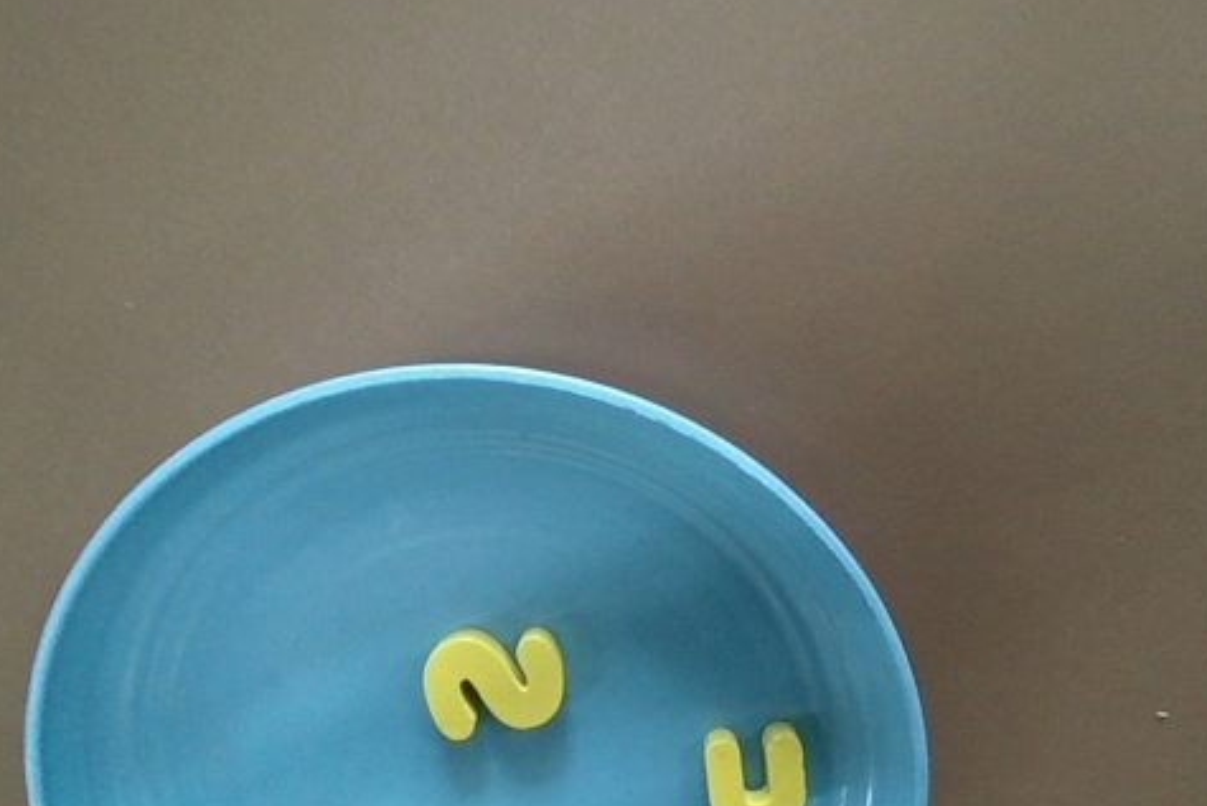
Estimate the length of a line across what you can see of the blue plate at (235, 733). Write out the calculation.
Physical size ~ 19.1 cm
Opposite edges: (29, 752), (923, 752)
Apparent size = 923 - 29 = 894 px
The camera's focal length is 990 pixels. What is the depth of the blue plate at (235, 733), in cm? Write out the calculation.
Distance = focal length * physical size / apparent size = 990 * 19.1 / 894 = 21.2 cm
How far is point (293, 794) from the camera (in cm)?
23.5
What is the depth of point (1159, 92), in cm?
20.0
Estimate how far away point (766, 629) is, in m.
0.22
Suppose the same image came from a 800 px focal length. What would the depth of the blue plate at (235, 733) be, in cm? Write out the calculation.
Distance = focal length * physical size / apparent size = 800 * 19.1 / 894 = 17.1 cm
